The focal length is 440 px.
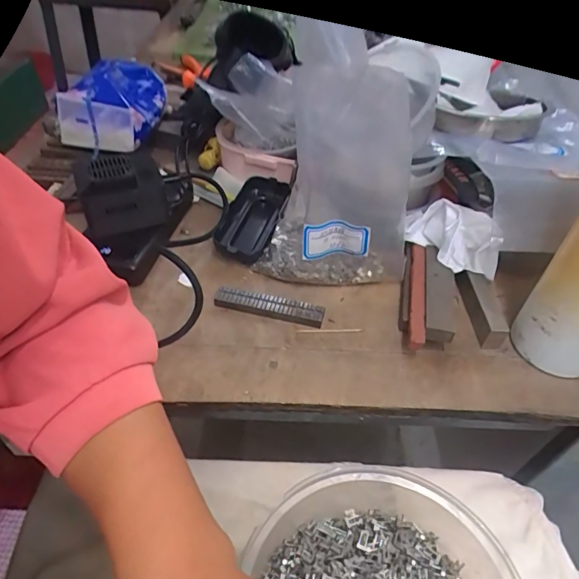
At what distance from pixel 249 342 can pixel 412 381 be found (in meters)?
0.14

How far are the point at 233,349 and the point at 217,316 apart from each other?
4.1 centimetres

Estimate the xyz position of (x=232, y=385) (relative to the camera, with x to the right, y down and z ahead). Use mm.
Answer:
(-44, 75, 347)

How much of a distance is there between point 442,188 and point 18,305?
0.36 metres

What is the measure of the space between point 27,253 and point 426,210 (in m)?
0.34

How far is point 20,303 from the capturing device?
21.9cm

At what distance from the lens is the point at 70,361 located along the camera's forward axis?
0.750 ft

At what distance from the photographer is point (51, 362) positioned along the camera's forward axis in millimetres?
232

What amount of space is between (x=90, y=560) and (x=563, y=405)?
35.4cm

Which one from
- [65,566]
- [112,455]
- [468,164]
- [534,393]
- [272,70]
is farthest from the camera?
[272,70]

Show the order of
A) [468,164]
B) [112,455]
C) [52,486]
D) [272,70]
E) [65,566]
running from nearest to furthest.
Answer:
1. [112,455]
2. [65,566]
3. [52,486]
4. [468,164]
5. [272,70]

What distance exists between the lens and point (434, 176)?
407 mm

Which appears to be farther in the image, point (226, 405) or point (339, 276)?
point (339, 276)

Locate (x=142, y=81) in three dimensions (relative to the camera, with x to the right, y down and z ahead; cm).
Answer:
(-19.0, -26.8, 57.1)

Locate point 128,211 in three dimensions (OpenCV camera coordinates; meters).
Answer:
(-0.150, -0.073, 0.413)

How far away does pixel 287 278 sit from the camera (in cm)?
42.5

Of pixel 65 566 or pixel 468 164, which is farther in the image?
pixel 468 164

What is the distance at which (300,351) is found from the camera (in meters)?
0.38

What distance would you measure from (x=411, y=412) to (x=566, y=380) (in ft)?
0.44

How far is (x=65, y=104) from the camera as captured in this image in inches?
19.34

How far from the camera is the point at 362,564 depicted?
247 mm

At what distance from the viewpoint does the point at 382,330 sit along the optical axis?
0.39 meters

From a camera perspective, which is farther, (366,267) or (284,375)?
(366,267)
